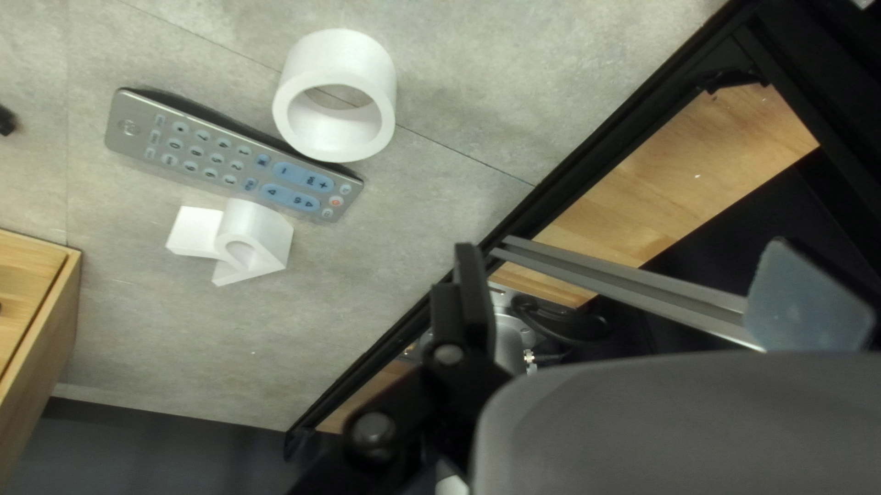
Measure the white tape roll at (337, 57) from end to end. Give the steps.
Real size ≈ 7.2 cm
Edge pixels: (331, 161), (337, 28)
Size in the image = √((337 - 331)² + (161 - 28)²) = 133 px
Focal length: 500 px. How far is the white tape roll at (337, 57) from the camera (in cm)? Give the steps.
Distance from the camera = focal length · real size / size in the image = 500 · 7.2 / 133 = 27.1 cm
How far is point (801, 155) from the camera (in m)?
0.353
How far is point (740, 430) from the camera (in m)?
0.073
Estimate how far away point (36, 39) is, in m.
0.272
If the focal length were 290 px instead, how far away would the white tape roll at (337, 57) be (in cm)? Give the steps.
Distance from the camera = focal length · real size / size in the image = 290 · 7.2 / 133 = 15.7 cm
